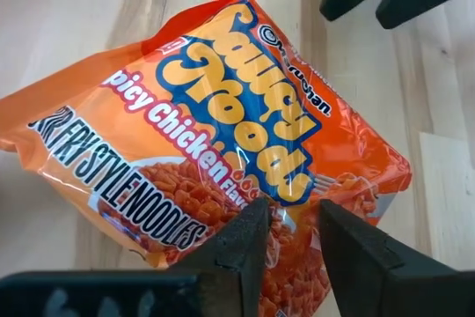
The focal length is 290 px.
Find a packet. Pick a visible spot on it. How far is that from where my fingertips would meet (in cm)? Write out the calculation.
Where the fingertips would meet: pixel (292, 211), depth ≈ 11.0 cm
Packet: pixel (190, 123), depth ≈ 10.4 cm
Ahead = object depth - fingertip depth = 10.4 - 11.0 = -0.6 cm
Right of the fingertips ≈ -3.8 cm
Down from the fingertips ≈ -3.3 cm
Straight-line distance = √(ahead² + right² + down²) = √((-0.6)² + (-3.8)² + (-3.3)²) = 5.1 cm
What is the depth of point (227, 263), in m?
0.06
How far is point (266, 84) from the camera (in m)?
0.11
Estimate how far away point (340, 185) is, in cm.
11.2
